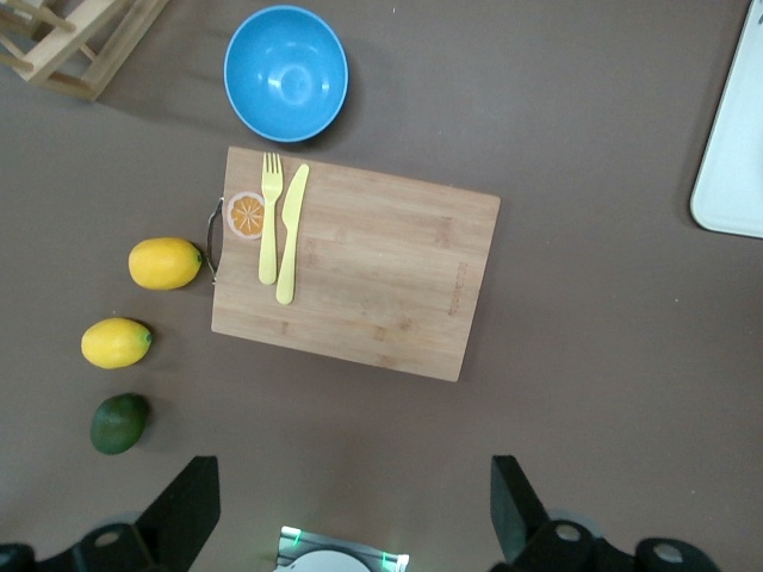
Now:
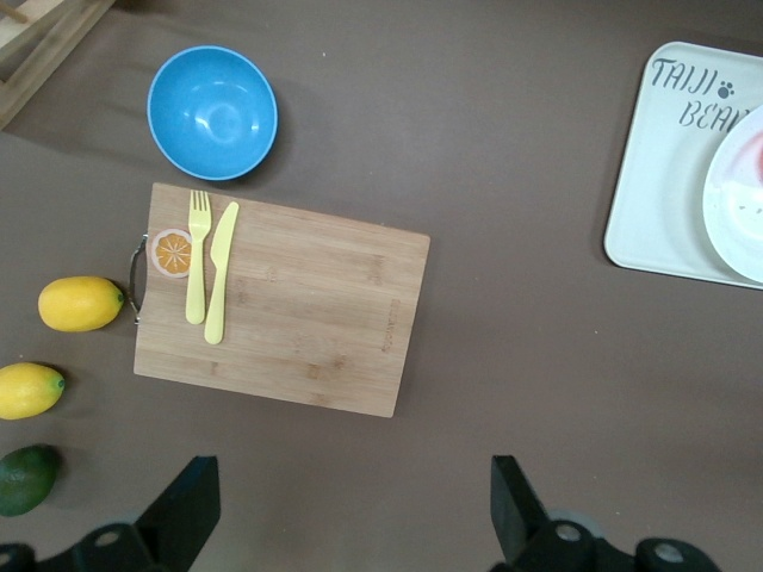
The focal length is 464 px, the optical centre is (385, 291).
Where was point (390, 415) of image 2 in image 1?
[455, 379]
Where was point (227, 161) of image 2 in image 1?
[298, 123]
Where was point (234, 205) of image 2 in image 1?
[304, 167]
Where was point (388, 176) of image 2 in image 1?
[457, 136]
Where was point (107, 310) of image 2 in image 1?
[188, 270]
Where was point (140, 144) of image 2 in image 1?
[216, 110]
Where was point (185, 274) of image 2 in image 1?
[258, 236]
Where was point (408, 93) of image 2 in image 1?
[480, 48]
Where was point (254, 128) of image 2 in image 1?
[324, 88]
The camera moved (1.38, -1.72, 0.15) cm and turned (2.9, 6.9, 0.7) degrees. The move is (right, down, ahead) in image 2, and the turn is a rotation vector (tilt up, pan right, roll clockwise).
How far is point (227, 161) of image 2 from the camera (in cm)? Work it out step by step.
Same point in image 1: (298, 123)
Lens distortion: small
With the camera's turn undone = (298, 123) rotated by (-2.9, -6.9, -0.7) degrees = (239, 146)
Disparity in y = 146 - 161 = -15 px
Pixels from centre = 146 - 291 = -145 px
Depth = (focal length × move down - pixels from centre × move ahead) / disparity = (464 × (-1.72) - (-145) × 0.15) / (-15) = (-798.08 - (-21.75)) / (-15) = -776.33 / (-15) = 51.8 cm
